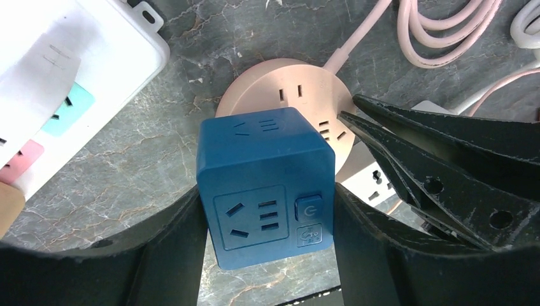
### is the blue cube plug over 9 cm wide
[A] No
[B] Yes
[A] No

### nearer the camera? the blue cube plug or the white power strip at pixel [104, 30]
[A] the white power strip
[B] the blue cube plug
[B] the blue cube plug

